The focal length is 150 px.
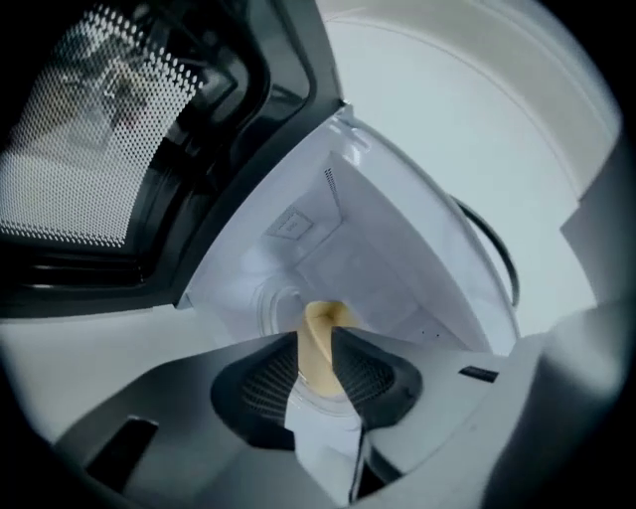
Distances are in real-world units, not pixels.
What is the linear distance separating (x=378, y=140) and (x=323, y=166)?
5.3 cm

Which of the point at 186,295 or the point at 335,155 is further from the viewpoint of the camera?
the point at 186,295

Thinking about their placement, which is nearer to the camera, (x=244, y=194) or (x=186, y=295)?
(x=244, y=194)

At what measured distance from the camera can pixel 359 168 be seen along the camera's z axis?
0.346ft

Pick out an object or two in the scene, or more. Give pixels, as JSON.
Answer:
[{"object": "round turntable", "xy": [276, 302]}]

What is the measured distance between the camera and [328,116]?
9.2cm

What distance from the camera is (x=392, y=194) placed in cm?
10.0

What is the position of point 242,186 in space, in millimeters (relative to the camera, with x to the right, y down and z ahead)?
(-57, -52, 101)

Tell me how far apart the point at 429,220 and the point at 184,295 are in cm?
25.5

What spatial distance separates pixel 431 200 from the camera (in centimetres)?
9.0

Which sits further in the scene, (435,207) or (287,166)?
(287,166)

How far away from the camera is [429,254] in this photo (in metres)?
0.102

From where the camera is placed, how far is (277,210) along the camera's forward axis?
14.1 centimetres

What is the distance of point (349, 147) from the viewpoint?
0.105m

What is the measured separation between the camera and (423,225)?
9.4cm

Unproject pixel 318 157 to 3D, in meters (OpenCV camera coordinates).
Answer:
(0.000, -0.084, 0.117)

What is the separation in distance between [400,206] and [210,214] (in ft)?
0.473

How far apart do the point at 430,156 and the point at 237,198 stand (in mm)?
570
